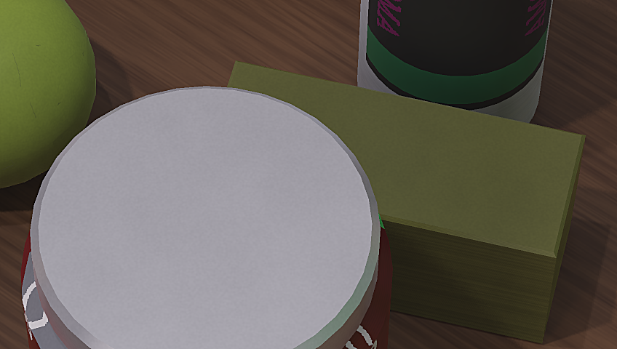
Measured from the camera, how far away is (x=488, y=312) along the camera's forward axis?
2.489 ft

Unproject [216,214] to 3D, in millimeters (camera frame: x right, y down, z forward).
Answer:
(-21, 9, 640)

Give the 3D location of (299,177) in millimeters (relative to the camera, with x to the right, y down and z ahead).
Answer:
(-2, 1, 646)

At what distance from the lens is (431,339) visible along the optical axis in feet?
2.516

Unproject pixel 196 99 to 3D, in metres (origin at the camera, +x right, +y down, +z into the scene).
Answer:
(-0.027, -0.018, 0.658)

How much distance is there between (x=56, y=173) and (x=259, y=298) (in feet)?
0.190

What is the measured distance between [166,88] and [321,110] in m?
0.076

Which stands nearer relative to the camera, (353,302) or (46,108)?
(353,302)

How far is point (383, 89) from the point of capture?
78.0 cm

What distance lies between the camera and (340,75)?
0.815 m

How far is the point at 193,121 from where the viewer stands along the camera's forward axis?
654mm

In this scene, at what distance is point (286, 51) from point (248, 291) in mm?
201

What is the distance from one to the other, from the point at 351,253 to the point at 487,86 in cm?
14.2

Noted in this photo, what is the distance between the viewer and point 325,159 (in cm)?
64.9

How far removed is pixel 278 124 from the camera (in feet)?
2.146

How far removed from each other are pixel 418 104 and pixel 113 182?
0.133m

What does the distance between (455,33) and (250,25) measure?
0.100 meters

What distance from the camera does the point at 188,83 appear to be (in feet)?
2.667

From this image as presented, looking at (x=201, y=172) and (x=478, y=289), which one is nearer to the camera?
(x=201, y=172)

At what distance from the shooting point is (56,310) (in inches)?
24.71

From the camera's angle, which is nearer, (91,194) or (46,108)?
(91,194)
